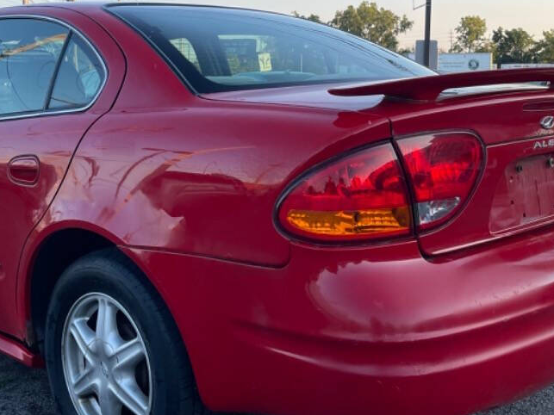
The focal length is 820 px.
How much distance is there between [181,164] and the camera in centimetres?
229

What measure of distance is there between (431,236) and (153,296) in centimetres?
81

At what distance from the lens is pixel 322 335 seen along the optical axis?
2046 mm

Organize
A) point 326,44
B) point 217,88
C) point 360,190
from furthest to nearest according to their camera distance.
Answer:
1. point 326,44
2. point 217,88
3. point 360,190

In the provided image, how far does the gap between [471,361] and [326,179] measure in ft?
1.88

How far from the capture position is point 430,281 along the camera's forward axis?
6.85 feet

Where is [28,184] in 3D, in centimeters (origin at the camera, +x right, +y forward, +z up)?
(-83, 273, 8)

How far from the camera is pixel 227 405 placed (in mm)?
2293

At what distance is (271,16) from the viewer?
12.0 feet

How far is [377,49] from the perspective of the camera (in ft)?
12.0

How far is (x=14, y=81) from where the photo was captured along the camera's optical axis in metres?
3.07

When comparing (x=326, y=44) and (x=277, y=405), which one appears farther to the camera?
(x=326, y=44)

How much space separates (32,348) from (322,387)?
131cm

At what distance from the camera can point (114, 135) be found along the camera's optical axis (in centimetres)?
251

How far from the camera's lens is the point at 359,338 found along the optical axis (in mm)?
2017

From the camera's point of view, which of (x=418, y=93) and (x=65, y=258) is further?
(x=65, y=258)

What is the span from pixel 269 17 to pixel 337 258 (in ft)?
6.05

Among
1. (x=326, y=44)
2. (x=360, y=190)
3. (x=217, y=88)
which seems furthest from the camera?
(x=326, y=44)

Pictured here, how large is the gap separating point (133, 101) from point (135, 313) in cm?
66

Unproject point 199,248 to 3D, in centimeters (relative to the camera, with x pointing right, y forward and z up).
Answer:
(-21, 222, -11)

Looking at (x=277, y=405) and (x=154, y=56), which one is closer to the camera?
(x=277, y=405)

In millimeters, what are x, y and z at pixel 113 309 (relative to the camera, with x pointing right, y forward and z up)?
(-507, 2554, -315)

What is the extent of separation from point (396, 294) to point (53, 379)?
133 centimetres
